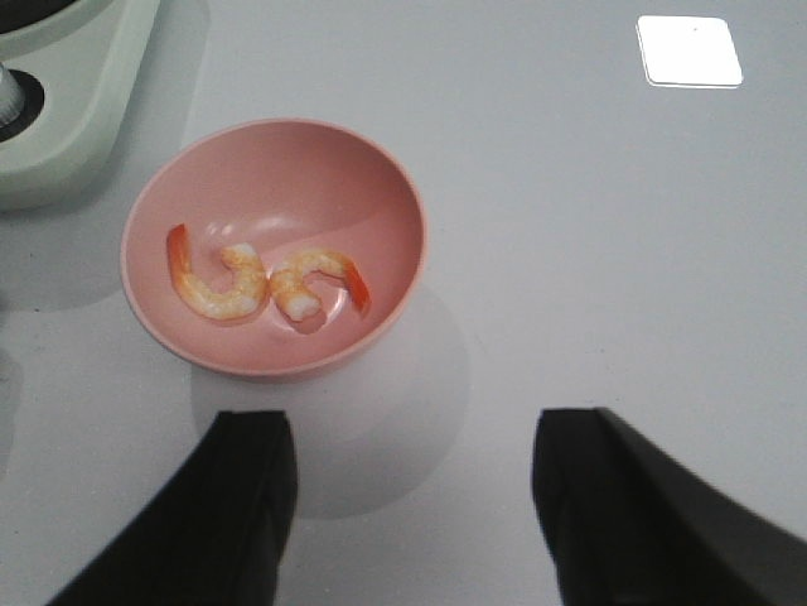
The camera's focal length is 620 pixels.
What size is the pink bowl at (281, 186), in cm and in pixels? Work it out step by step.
Real size: about 13.2 cm
Edge pixels: (121, 249), (424, 249)
Apparent size = 424 - 121 = 303 px
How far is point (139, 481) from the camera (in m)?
0.28
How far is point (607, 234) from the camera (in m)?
0.35
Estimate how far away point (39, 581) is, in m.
0.26
